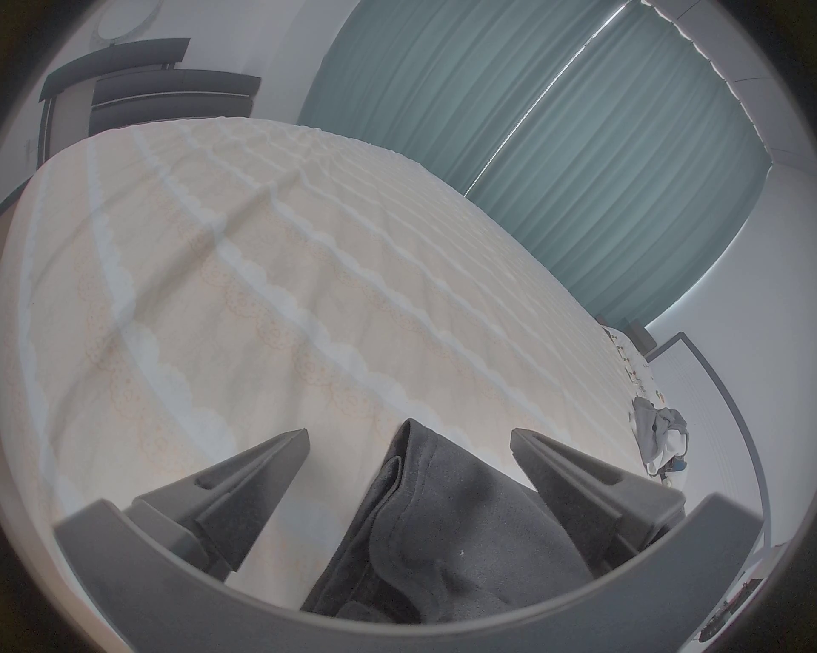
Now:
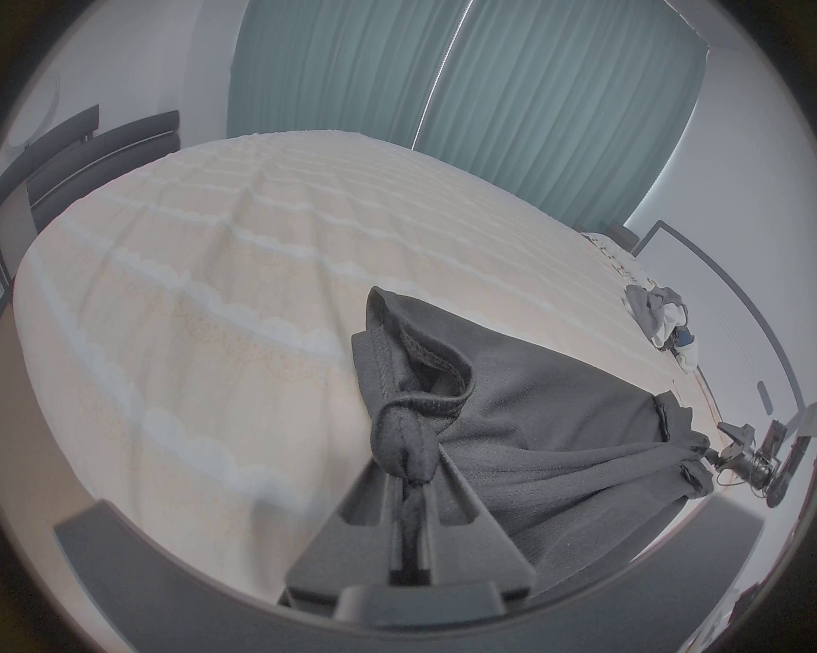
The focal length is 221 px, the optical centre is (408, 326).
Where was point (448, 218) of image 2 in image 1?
[486, 295]
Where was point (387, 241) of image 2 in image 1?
[408, 319]
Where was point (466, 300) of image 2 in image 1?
[479, 431]
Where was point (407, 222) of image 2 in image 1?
[440, 293]
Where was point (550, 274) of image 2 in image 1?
[572, 386]
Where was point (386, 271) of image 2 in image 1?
[393, 371]
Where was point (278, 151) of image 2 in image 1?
[330, 156]
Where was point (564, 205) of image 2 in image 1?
[593, 292]
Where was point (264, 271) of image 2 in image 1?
[233, 327]
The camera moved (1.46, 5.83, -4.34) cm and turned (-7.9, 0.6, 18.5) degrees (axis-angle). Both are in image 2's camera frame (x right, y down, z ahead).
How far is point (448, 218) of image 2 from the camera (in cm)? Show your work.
Same point in image 1: (486, 295)
Lens distortion: too large to triangulate
Estimated depth ≈ 32.5 cm
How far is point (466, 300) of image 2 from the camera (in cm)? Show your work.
Same point in image 1: (479, 431)
Lens distortion: too large to triangulate
Estimated depth ≈ 19.7 cm
